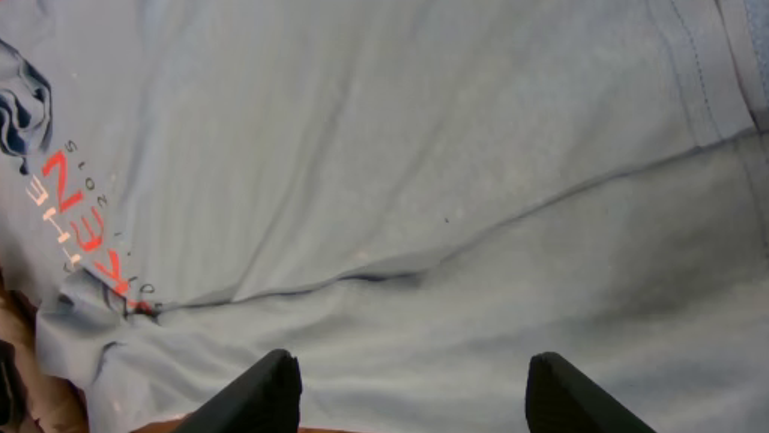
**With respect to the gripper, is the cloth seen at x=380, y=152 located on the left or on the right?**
left

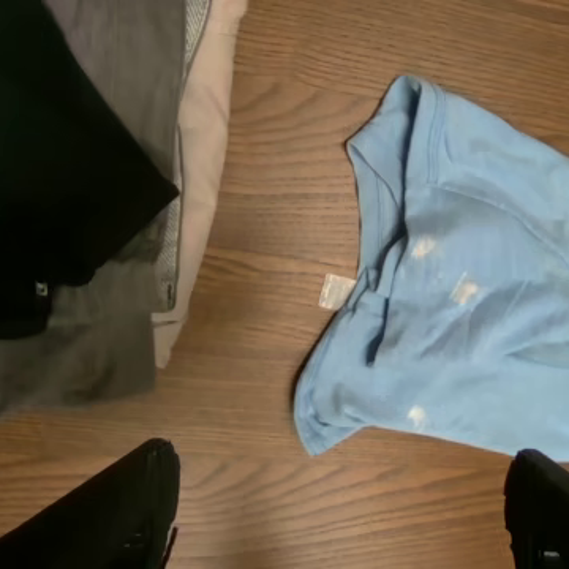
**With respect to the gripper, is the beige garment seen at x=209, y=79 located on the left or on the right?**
left

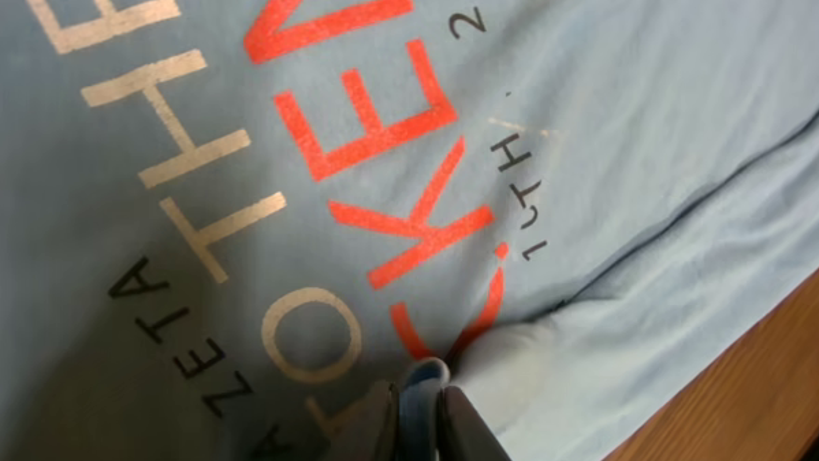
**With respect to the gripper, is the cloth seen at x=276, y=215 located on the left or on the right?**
left

